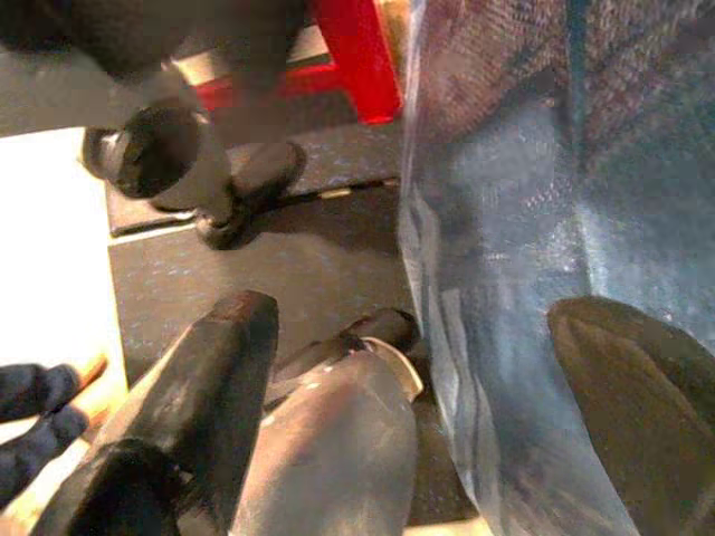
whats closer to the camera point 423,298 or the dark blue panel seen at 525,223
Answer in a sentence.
The dark blue panel seen at 525,223 is closest.
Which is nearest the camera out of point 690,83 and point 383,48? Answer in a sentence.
Pretty sure it's point 690,83.
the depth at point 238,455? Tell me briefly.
7.2 cm.
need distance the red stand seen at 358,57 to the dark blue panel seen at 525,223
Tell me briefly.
~36.8 cm
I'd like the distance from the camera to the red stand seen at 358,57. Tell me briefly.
49.1 cm.
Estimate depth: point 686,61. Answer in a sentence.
Its depth is about 11.0 cm.
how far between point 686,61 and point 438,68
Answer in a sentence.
It's about 17.4 cm.
